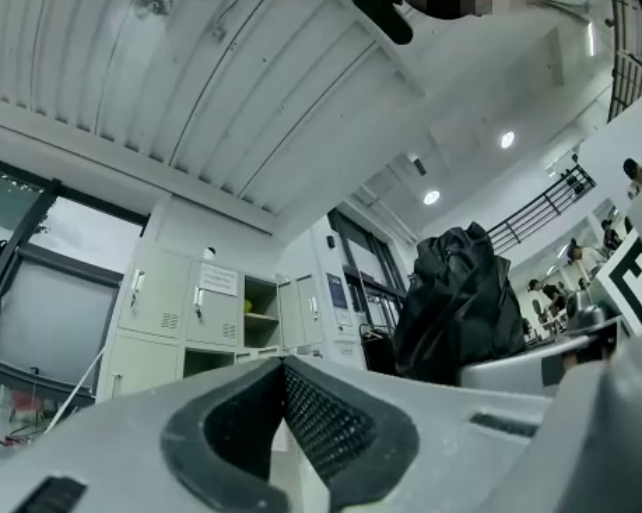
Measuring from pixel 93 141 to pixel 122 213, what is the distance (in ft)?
2.325

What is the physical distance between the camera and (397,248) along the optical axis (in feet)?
21.408

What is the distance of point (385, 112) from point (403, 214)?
5.191 m

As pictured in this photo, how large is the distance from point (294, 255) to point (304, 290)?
4.035 feet

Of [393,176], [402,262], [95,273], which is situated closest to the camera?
[95,273]

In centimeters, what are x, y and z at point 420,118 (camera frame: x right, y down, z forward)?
(84.6, -110.3, 151.1)

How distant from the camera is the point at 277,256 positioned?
2239 millimetres

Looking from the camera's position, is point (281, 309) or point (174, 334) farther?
point (281, 309)

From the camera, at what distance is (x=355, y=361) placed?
2.297 meters

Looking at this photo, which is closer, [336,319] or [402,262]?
[336,319]

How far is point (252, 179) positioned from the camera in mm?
1904

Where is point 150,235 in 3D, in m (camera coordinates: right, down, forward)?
(-1.269, -0.160, 1.257)

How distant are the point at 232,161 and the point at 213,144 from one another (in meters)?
0.236

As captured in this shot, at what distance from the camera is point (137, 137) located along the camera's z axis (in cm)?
121.1

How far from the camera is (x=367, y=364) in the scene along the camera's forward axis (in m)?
2.380

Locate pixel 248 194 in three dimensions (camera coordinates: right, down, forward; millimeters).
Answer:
(-740, -648, 2044)

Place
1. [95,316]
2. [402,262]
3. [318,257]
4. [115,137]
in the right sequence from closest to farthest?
[95,316], [115,137], [318,257], [402,262]

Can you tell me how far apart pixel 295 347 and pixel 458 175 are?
6418 mm

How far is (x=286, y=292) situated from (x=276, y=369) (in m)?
1.246

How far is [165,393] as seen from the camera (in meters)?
0.058

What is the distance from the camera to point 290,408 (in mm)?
95

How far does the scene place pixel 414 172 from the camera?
513.3 cm

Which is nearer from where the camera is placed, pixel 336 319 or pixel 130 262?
pixel 130 262
